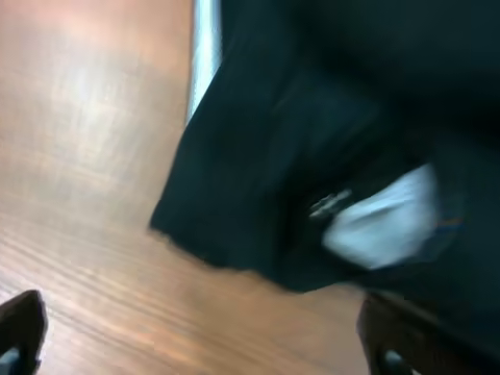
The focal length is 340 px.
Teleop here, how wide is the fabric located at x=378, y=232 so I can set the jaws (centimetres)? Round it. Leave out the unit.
4
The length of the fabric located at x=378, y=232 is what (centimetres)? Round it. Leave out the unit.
6
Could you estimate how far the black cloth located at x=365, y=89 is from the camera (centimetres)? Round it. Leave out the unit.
19
